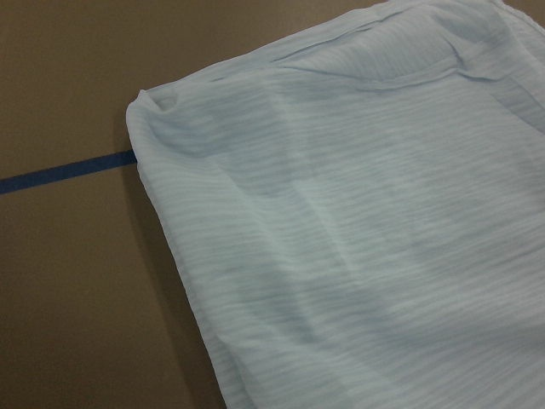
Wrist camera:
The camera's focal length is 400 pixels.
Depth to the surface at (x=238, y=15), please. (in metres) 0.31 metres
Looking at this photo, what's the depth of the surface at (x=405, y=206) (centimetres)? 26 centimetres
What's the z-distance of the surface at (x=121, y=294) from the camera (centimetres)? 23 centimetres
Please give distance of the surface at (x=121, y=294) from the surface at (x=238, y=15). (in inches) 9 inches
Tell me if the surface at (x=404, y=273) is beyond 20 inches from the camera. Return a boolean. False
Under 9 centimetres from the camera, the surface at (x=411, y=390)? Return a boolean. False
